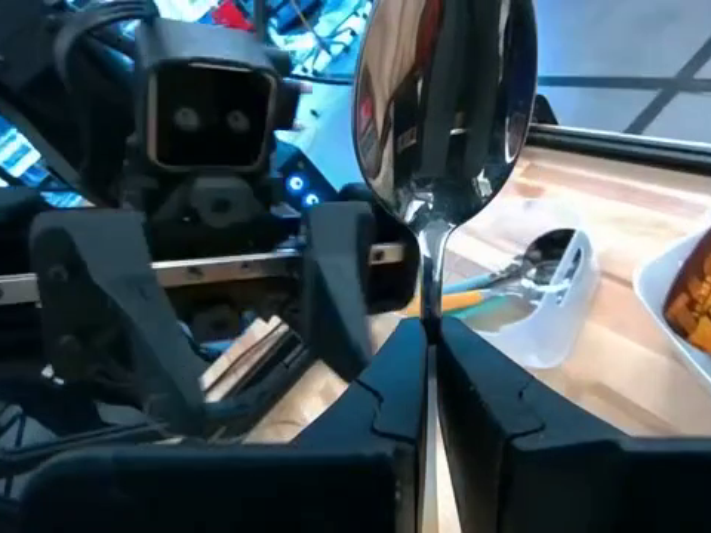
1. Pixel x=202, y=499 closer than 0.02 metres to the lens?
no
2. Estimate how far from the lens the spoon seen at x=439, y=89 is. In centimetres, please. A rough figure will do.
10 centimetres
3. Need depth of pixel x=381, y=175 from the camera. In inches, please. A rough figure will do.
4 inches
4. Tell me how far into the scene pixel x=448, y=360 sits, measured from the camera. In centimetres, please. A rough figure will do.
9 centimetres
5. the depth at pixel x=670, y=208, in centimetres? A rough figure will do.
44 centimetres
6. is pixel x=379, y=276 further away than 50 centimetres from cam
no
